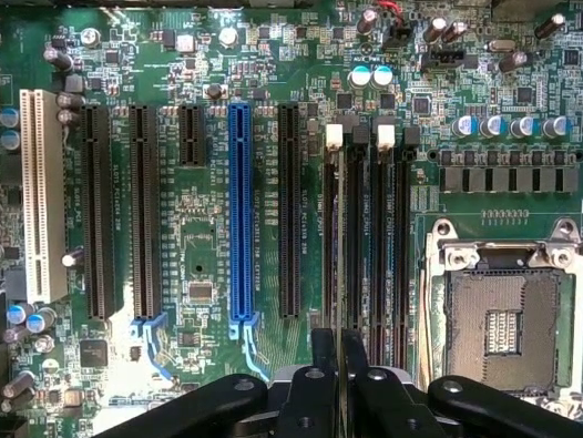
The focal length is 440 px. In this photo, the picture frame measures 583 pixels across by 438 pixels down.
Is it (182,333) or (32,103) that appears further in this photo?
(182,333)

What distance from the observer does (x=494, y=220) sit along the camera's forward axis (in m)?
0.19

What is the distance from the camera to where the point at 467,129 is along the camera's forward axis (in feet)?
0.59

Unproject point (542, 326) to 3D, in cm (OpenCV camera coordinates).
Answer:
(11.3, 4.8, 19.3)

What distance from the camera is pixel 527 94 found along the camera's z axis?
186mm

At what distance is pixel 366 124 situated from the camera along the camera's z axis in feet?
0.61

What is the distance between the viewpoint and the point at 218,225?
7.53 inches

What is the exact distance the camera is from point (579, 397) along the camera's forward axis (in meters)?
0.20

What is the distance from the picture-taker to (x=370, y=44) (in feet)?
0.61

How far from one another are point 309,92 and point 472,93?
71 mm

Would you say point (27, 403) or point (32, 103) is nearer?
point (32, 103)

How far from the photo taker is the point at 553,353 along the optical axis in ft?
0.64

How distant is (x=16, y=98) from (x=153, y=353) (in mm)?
123

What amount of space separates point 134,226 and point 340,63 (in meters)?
0.11

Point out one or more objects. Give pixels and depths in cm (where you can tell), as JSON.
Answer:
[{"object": "ram", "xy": [340, 260]}, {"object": "open processor socket", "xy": [501, 321], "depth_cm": 19.2}]

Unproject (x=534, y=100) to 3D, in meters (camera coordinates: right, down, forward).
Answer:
(0.107, -0.052, 0.187)

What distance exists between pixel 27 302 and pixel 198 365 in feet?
0.26
